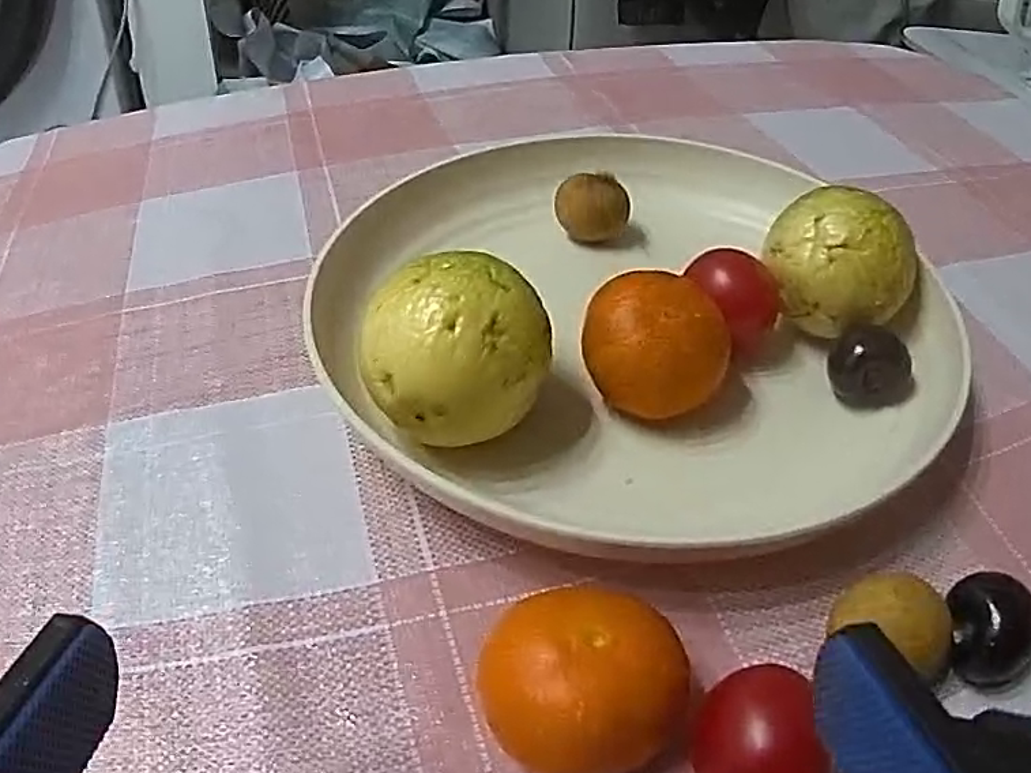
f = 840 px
To drag the cream plate seen at (776, 464) toward the middle of the image, which side of it do you hold, right or left?
Answer: left
Treated as a south-up map, would the red tomato seen at (762, 765) lie to the south of the green fruit seen at (452, 341)?
Answer: no
Sorting the image centre and the cream plate seen at (776, 464) by x descending, which comes first, the centre or the object?
Answer: the object
If the red tomato seen at (762, 765) were pushed sideways toward the image's nearest edge, would it go left or right?
Answer: right
A lid slides in horizontally and hides the red tomato seen at (762, 765) only after hiding the green fruit seen at (452, 341). From which side of the image does it enter: right or left?
Answer: left
